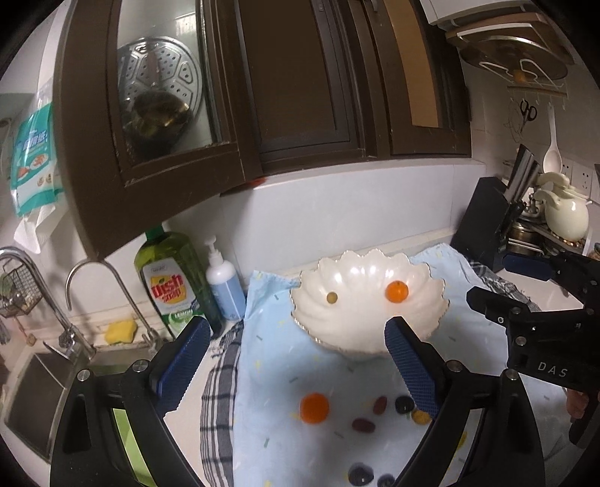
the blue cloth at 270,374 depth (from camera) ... 332 mm
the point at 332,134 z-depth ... 547 mm
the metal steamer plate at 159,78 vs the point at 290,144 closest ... The metal steamer plate at 159,78
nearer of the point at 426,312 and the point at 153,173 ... The point at 153,173
